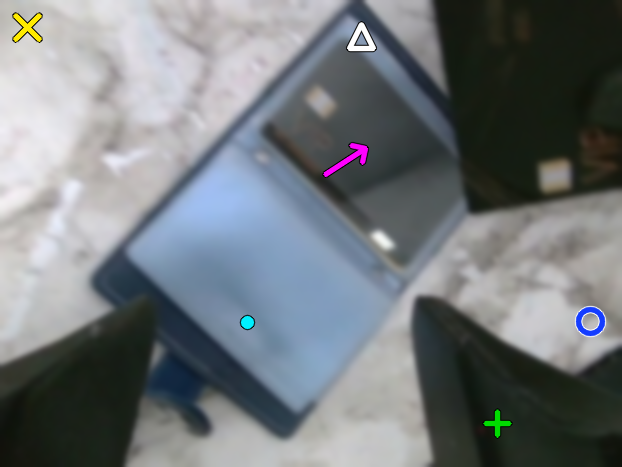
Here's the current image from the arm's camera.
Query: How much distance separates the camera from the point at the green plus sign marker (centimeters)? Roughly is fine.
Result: The camera sees the point at the green plus sign marker at a depth of 9 cm.
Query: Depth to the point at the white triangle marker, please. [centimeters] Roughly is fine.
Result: The z-distance from the camera to the point at the white triangle marker is 23 cm.
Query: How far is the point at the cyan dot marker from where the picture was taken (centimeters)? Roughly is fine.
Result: From where the picture was taken, the point at the cyan dot marker is about 22 cm away.
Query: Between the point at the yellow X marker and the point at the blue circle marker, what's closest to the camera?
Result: Depth-wise, of the point at the yellow X marker and the point at the blue circle marker, the nearer is the point at the yellow X marker.
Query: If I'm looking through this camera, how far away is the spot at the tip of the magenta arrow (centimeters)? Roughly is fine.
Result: The range from the camera to the spot at the tip of the magenta arrow is 23 cm.
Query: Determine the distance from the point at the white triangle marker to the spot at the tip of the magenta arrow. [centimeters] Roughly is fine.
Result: Between the point at the white triangle marker and the spot at the tip of the magenta arrow, the distance is 5 cm.
